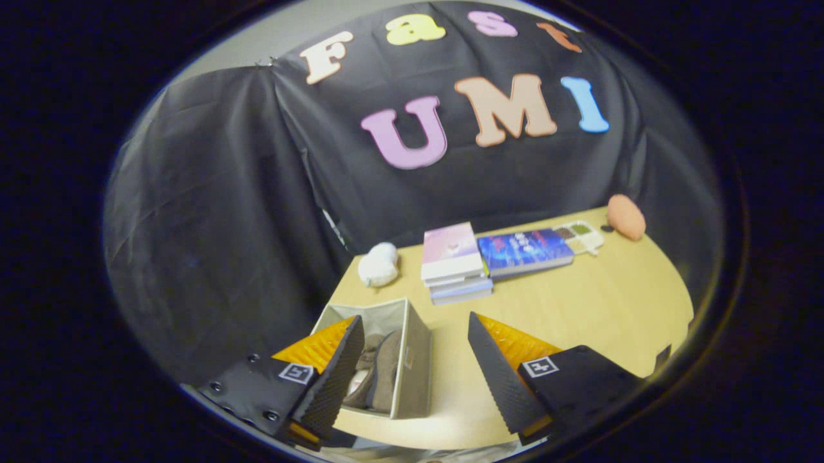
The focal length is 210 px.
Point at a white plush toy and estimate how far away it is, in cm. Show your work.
Pixel: (378, 265)
Endpoints: (358, 265), (398, 265)
Size in pixels = 398 - 358 = 40 px
Physical size: about 13.4 cm
Depth = focal length * physical size / size in pixels = 210 * 13.4 / 40 = 70.3 cm
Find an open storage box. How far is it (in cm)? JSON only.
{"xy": [412, 360], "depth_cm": 29.6}
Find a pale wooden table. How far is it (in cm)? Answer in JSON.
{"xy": [579, 302], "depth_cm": 38.5}
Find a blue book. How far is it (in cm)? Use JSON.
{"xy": [525, 252], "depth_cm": 54.8}
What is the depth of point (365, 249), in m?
1.079
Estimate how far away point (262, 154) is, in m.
0.617
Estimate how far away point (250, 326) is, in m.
0.451
